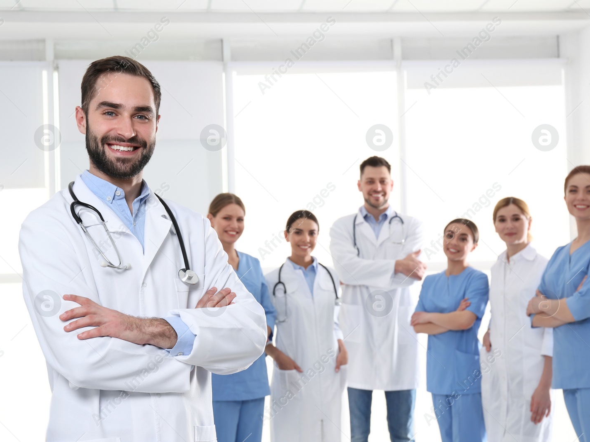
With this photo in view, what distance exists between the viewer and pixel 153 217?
134 cm

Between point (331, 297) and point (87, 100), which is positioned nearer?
point (87, 100)

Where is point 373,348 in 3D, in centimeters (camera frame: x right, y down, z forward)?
(42, 69, 297)

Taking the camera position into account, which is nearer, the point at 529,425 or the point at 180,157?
the point at 529,425

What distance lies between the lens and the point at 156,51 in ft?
13.4

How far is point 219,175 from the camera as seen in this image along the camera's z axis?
13.3 ft

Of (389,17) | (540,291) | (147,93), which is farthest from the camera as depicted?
(389,17)

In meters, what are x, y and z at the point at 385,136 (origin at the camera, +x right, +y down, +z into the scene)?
(0.69, -0.64, 4.19)

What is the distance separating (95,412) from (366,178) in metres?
2.21

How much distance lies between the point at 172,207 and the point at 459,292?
1808 mm

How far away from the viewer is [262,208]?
162 inches

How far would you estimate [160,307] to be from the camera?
1.27 metres

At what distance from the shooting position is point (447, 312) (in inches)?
110

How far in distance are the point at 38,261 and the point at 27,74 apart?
3.23m

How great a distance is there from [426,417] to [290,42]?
295 centimetres

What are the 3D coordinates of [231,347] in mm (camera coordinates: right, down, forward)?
(-143, 286, 1246)

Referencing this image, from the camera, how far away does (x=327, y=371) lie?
291 centimetres

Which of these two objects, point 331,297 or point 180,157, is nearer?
point 331,297

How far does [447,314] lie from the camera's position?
2714 millimetres

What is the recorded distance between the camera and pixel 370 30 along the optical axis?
162 inches

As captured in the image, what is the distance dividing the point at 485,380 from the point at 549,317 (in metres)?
0.49

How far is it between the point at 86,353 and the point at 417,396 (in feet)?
11.1

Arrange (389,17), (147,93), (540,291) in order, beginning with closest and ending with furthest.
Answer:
1. (147,93)
2. (540,291)
3. (389,17)
